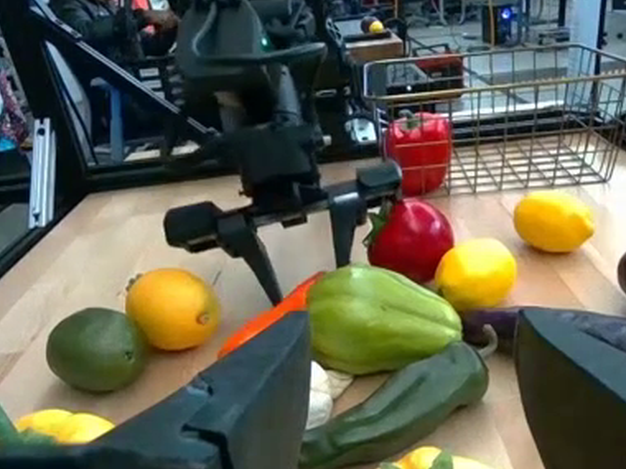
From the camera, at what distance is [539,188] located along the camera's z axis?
0.57 m

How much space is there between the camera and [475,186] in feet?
1.96

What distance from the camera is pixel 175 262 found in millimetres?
542

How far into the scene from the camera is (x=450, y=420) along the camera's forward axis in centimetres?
29.8

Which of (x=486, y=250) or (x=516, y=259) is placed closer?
(x=486, y=250)

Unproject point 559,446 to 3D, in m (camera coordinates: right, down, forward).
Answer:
(0.041, 0.036, 0.085)

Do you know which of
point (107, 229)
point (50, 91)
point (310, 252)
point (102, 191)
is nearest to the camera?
point (310, 252)

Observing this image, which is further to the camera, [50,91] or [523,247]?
[50,91]

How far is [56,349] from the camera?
14.07 inches

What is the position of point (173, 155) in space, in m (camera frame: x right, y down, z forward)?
(-0.195, -0.111, 0.786)

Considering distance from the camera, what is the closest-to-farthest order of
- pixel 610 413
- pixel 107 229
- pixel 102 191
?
1. pixel 610 413
2. pixel 107 229
3. pixel 102 191

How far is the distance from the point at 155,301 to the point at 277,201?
114mm

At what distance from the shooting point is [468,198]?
0.58m

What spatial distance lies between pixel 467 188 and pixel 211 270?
0.973 ft

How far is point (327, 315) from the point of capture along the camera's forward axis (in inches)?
13.20

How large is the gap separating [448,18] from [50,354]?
15.374 ft

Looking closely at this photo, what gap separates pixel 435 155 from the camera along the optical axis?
22.90 inches

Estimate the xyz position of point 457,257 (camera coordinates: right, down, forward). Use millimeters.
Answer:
(106, 17, 385)

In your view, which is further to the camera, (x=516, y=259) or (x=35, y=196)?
(x=35, y=196)

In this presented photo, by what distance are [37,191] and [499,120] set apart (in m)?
0.63

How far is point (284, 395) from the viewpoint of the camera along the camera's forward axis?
0.08m

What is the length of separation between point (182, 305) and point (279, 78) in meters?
0.17

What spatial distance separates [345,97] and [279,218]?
34.8 centimetres
